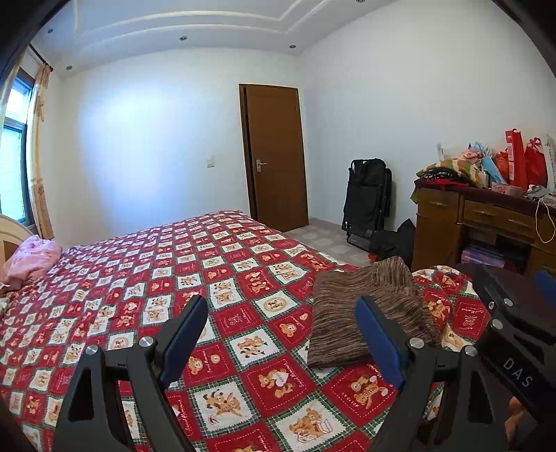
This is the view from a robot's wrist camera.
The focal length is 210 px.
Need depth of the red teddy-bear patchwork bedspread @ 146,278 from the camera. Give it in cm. 62.7 cm
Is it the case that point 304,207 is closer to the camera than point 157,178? nope
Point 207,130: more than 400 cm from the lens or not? nope
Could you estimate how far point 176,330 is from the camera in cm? 8.4 cm
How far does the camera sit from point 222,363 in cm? 32.0 cm
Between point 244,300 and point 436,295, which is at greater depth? point 244,300
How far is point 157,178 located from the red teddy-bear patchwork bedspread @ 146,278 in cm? 189.6 cm
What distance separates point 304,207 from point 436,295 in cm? 282.2 cm
